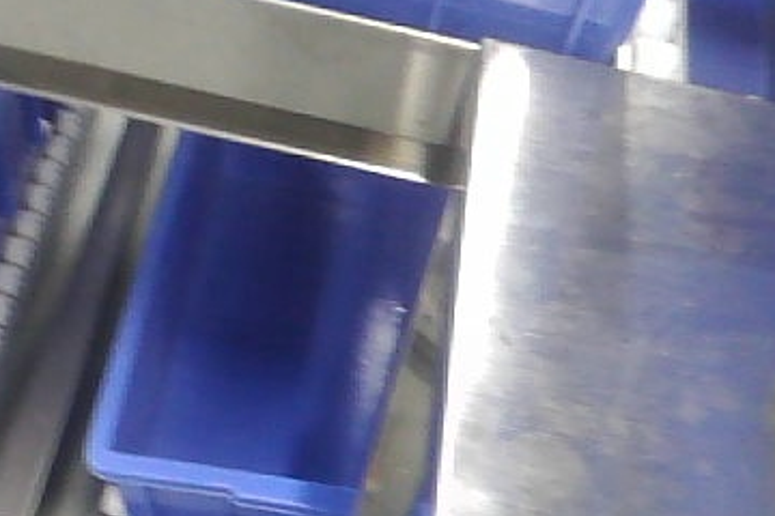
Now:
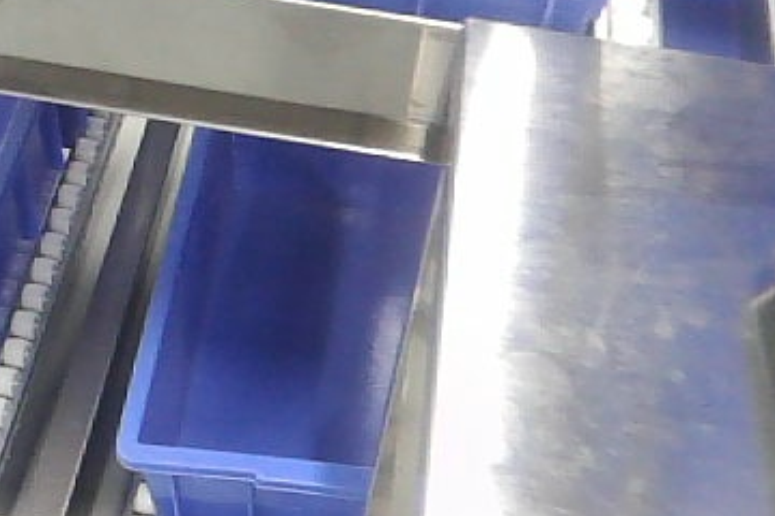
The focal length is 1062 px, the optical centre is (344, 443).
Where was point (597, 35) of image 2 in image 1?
[621, 64]
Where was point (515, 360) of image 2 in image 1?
[527, 441]
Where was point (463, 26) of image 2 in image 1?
[480, 47]
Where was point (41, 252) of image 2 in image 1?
[17, 232]
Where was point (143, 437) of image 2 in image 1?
[115, 444]
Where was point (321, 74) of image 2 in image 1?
[325, 86]
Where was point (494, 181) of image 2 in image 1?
[509, 229]
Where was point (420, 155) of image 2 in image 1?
[425, 176]
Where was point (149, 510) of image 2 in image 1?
[121, 514]
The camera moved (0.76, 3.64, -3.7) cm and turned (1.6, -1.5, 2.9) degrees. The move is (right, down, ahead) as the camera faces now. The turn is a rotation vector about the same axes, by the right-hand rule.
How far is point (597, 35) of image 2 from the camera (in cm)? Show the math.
In image 1: (621, 64)
Lens distortion: small
With the camera's turn undone = (621, 64) rotated by (-1.6, 1.5, -2.9) degrees = (629, 80)
Shift in y = 80 - 35 = 45 px
Pixels from centre = 80 - 443 = -363 px
Depth = (focal length * move down - pixels from centre * move ahead) / shift = (1062 * 3.64 - (-363) * (-3.7)) / 45 = (3865.68 - 1343.1) / 45 = 2522.58 / 45 = 56.1 cm
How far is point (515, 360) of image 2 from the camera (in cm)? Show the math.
In image 1: (527, 441)
Lens distortion: small
With the camera's turn undone = (527, 441) rotated by (-1.6, 1.5, -2.9) degrees = (556, 461)
Shift in y = 461 - 360 = 101 px
Pixels from centre = 461 - 443 = 18 px
Depth = (focal length * move down - pixels from centre * move ahead) / shift = (1062 * 3.64 - 18 * (-3.7)) / 101 = (3865.68 - (-66.6)) / 101 = 3932.28 / 101 = 38.9 cm
